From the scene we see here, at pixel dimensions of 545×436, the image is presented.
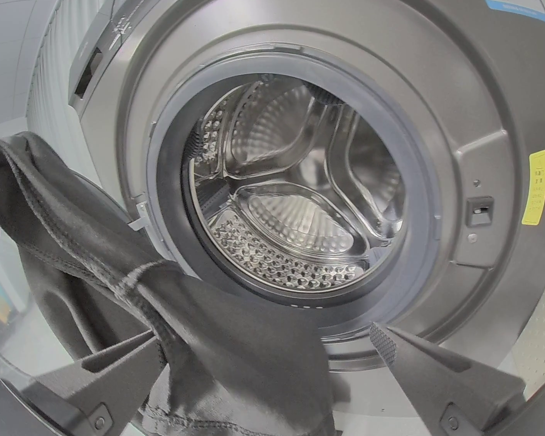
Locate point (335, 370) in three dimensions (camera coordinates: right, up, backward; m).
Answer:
(0.092, -0.220, -0.237)

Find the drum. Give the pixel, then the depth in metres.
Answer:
[288, 206], 0.520 metres

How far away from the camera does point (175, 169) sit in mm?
258

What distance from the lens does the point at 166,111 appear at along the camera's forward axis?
177 millimetres

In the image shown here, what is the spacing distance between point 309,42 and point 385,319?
0.827 feet

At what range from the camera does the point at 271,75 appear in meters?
0.13

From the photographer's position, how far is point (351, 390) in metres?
0.25

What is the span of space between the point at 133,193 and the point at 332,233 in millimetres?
436

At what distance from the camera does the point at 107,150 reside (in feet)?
0.81

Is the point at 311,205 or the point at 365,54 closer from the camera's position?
the point at 365,54

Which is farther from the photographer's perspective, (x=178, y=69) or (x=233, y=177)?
(x=233, y=177)

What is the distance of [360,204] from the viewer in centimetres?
43.4

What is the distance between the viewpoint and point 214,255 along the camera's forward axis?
13.18 inches

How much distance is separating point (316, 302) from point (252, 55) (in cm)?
31.9

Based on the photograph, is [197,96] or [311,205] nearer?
[197,96]

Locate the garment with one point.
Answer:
(211,345)

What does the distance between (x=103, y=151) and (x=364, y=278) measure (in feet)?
1.46

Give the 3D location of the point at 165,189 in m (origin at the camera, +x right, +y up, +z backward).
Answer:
(-0.147, 0.040, -0.256)

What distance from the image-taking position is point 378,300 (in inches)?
7.14
